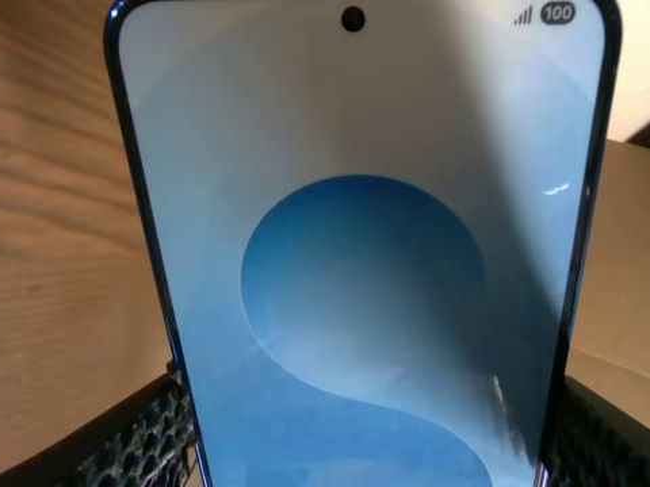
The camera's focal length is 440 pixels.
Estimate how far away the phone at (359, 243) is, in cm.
7.8
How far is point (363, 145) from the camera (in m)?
0.072
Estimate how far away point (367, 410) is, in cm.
8.9
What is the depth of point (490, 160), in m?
0.072
